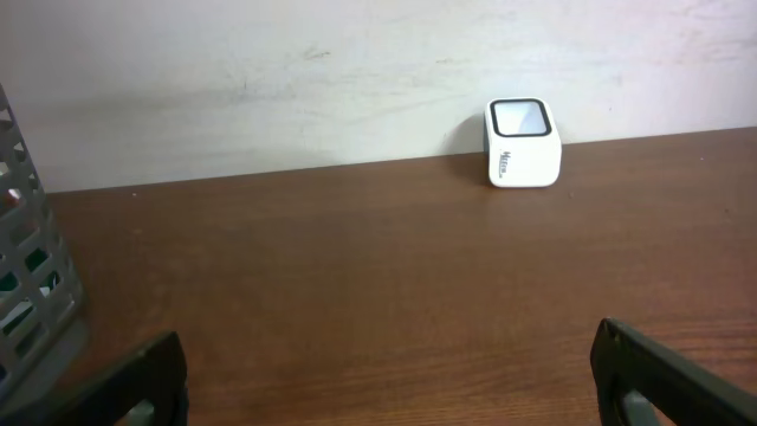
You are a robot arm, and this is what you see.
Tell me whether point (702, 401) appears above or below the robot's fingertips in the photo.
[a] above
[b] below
b
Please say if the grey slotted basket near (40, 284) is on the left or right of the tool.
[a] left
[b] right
a
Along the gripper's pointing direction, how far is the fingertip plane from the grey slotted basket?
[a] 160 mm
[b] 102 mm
a
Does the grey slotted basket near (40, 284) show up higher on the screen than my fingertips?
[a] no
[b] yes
b
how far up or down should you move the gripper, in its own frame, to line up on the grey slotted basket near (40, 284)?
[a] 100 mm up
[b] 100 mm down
b
